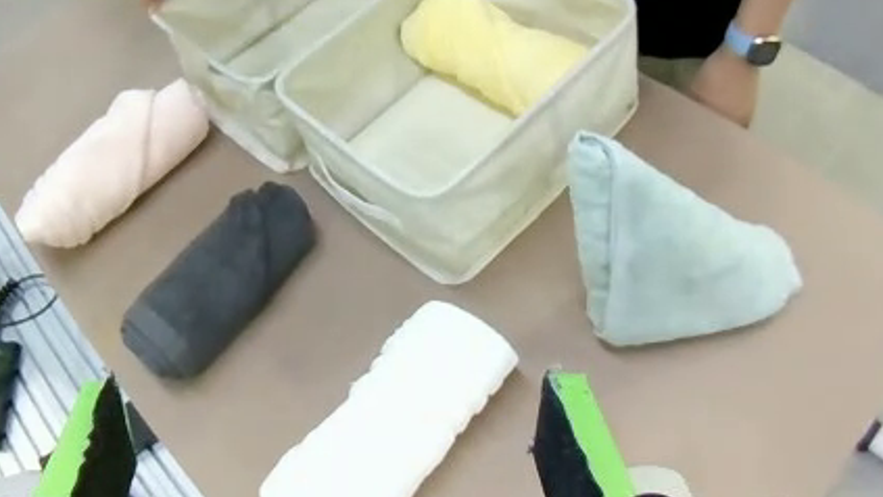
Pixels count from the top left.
The horizontal direction the pale teal towel @ (x=677, y=268) must move in the image to reach the white towel @ (x=355, y=470) is left.
If the robot picked up the pale teal towel @ (x=677, y=268), it would carry it to the dark grey towel @ (x=230, y=268) by moving it to the left in the frame.
Vertical direction of the white towel @ (x=355, y=470) from the pale teal towel @ (x=677, y=268) in the frame: down
